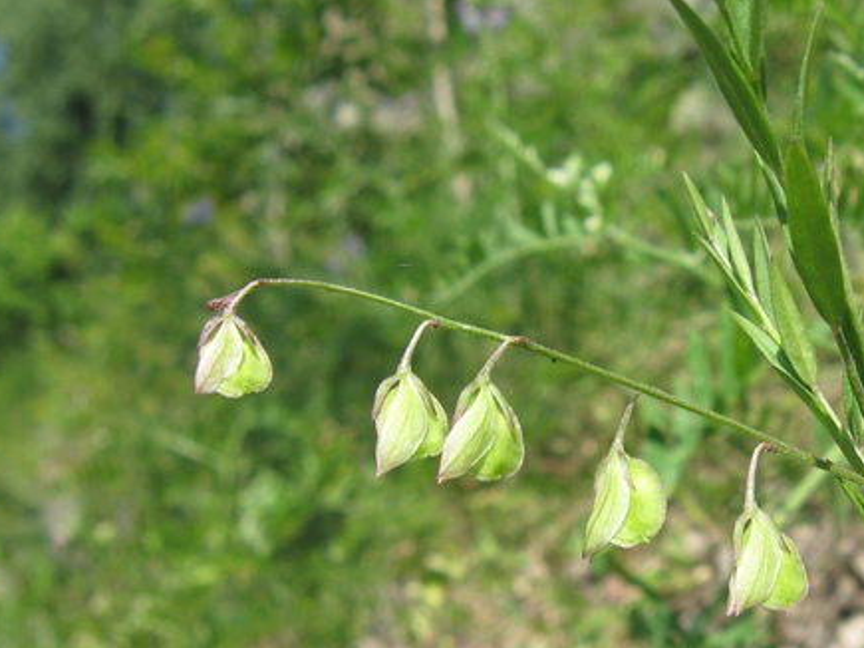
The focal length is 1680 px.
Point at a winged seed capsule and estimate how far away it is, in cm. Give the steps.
Position in the image: (763, 559)
Endpoints: (753, 450), (771, 609)
Size in pixels = √((771 − 753)² + (609 − 450)²) = 160 px
Actual size ≈ 1.0 cm
Depth = focal length × actual size ÷ size in pixels = 1680 × 1.0 ÷ 160 = 10.5 cm
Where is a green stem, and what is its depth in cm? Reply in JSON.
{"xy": [565, 362], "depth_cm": 10.6}
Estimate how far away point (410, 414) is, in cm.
11.5
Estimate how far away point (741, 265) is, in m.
0.121
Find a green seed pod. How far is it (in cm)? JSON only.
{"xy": [624, 503], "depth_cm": 11.2}
